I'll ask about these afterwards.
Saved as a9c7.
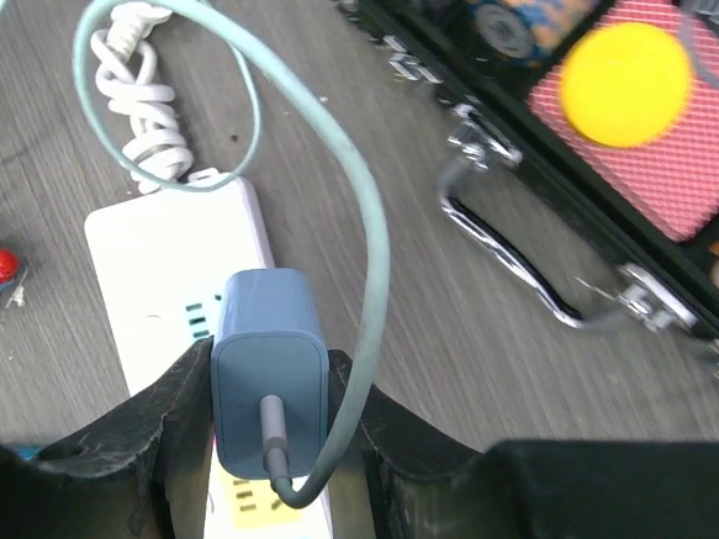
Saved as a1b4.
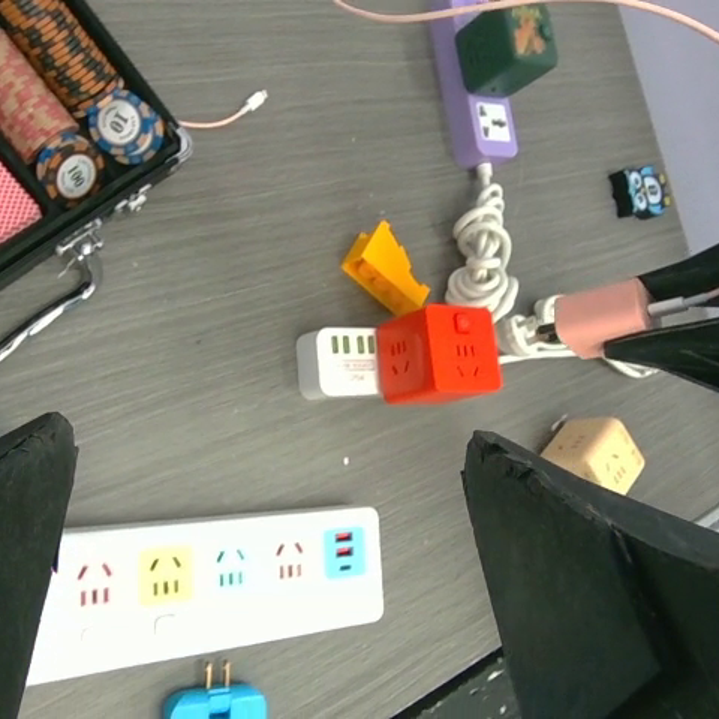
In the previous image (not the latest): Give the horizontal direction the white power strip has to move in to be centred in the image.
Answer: right
